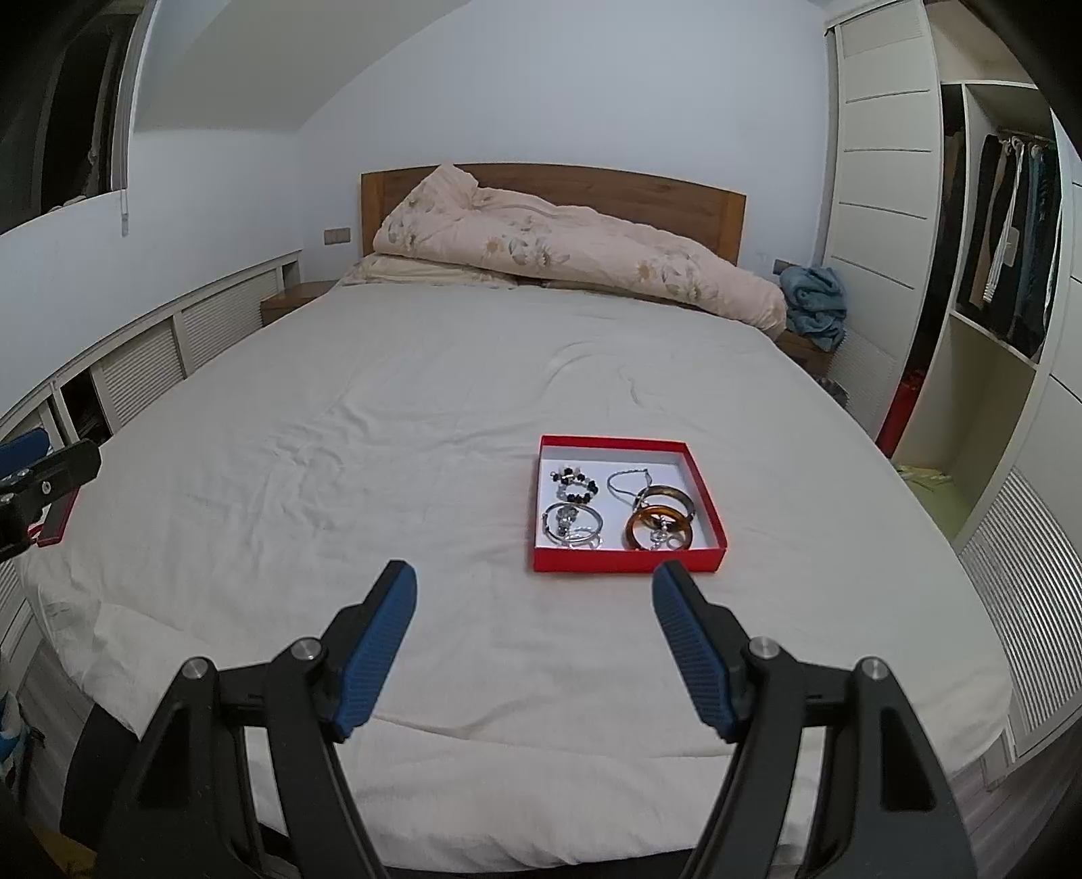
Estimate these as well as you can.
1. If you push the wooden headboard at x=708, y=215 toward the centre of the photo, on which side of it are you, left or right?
right
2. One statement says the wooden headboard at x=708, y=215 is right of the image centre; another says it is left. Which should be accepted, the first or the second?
the first
